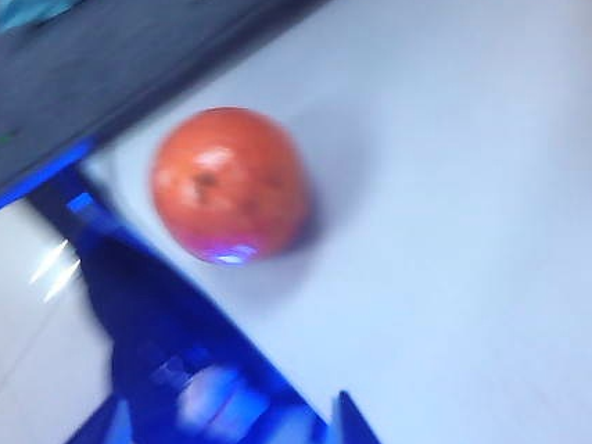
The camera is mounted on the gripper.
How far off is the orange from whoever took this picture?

11 inches.

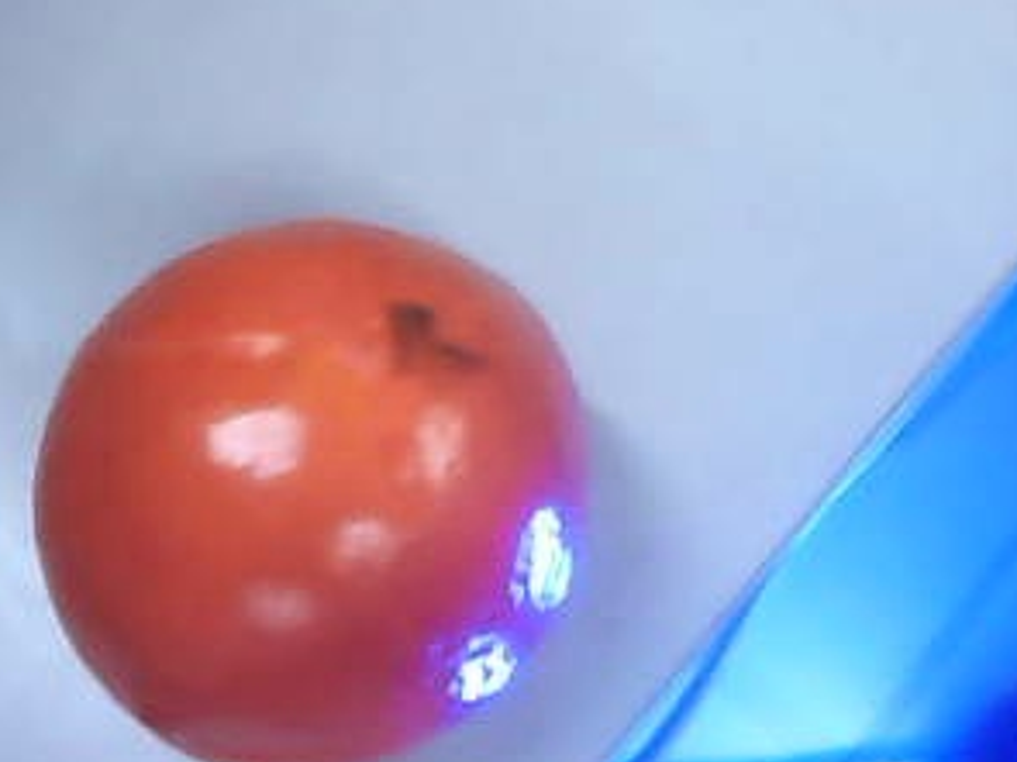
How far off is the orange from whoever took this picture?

7 inches.

